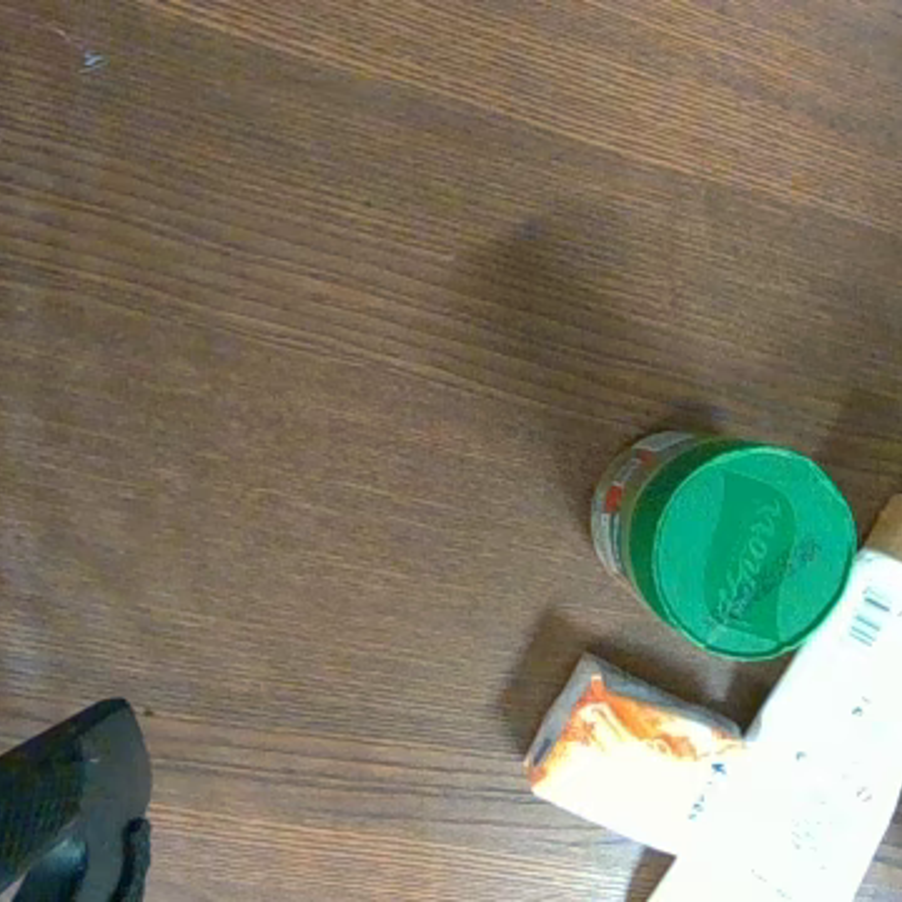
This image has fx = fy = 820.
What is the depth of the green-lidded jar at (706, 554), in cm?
24.6
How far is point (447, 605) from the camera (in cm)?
31.3
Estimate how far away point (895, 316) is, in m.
0.34
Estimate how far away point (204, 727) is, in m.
0.30
